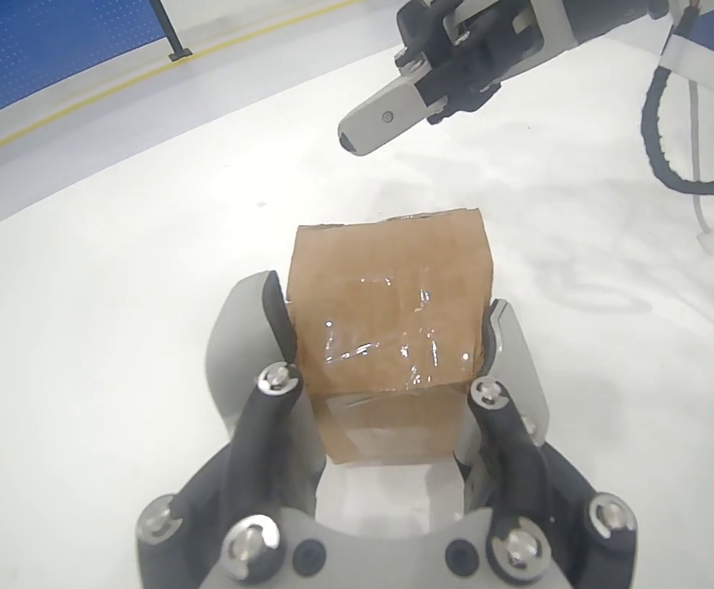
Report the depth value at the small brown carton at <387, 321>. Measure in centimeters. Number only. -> 12.1
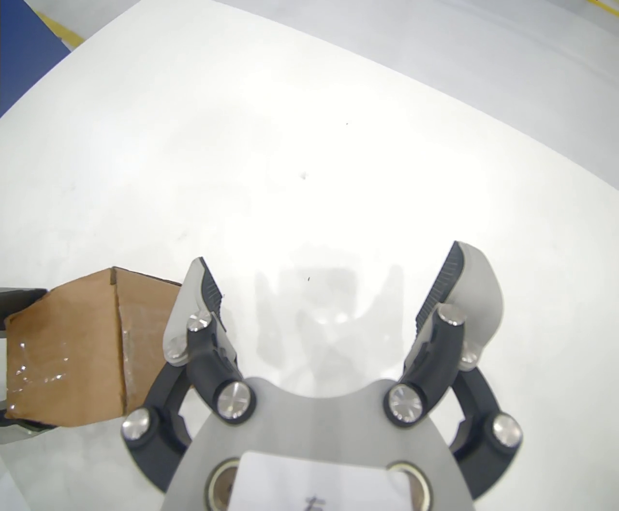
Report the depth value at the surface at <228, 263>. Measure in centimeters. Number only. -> 21.9
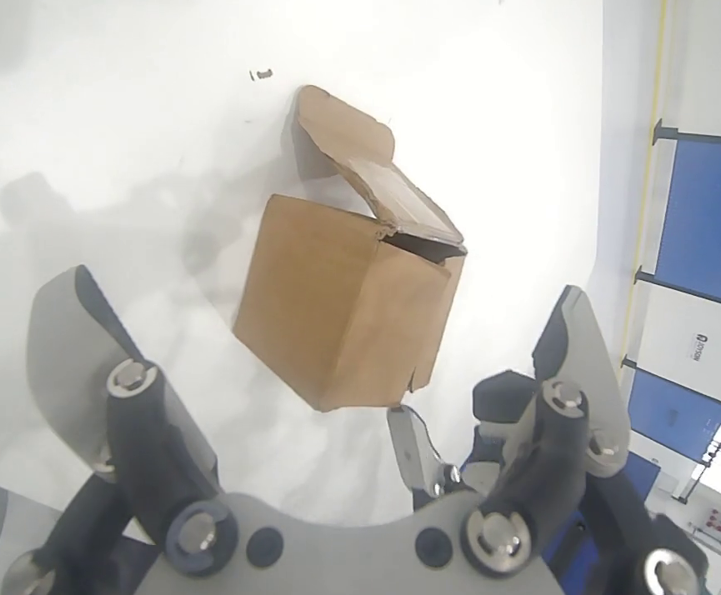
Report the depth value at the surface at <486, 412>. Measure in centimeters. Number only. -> 31.1
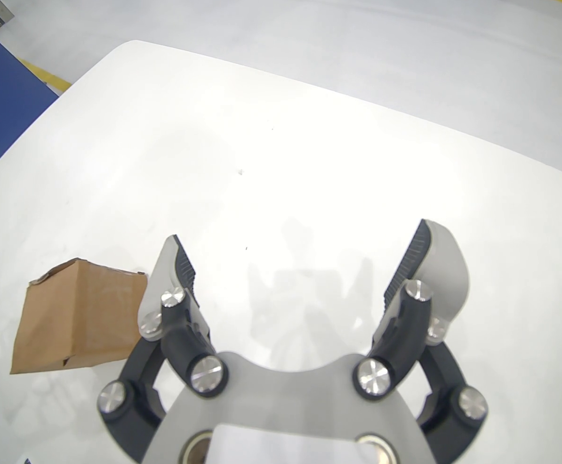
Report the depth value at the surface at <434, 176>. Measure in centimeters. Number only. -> 25.5
